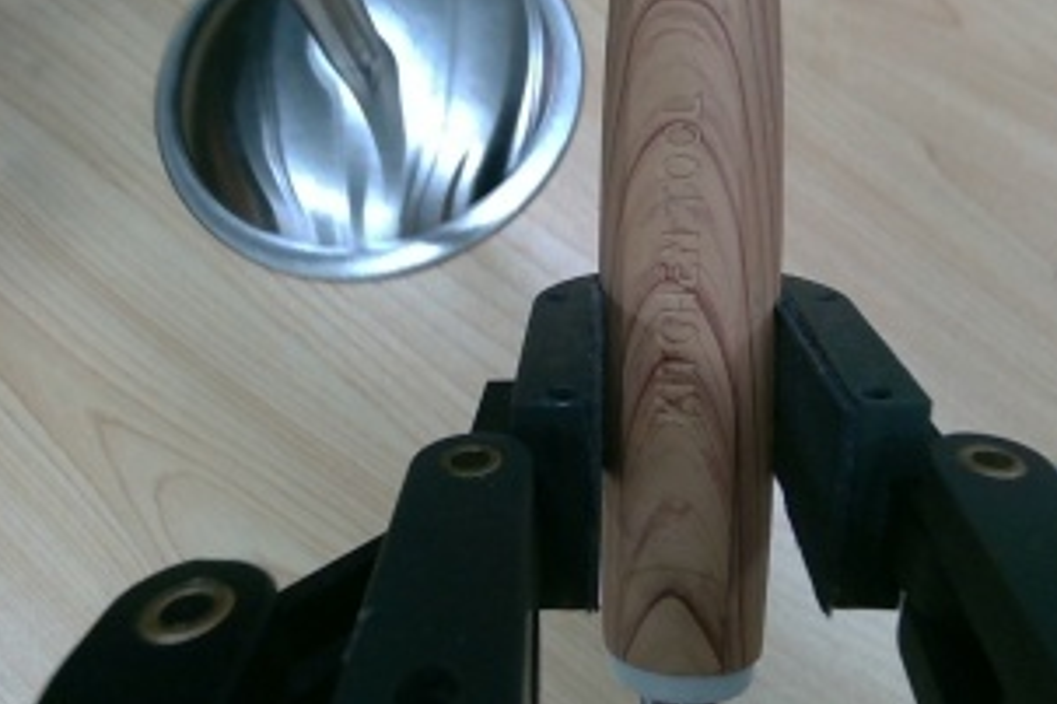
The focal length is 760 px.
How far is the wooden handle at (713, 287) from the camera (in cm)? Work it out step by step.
True size ≈ 2.2 cm
Edge pixels: (603, 287), (778, 287)
Size in the image = 778 - 603 = 175 px
Distance = focal length * true size / size in the image = 760 * 2.2 / 175 = 9.6 cm
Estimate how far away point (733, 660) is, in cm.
9.3
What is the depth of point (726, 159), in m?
0.090
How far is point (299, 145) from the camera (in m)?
0.251
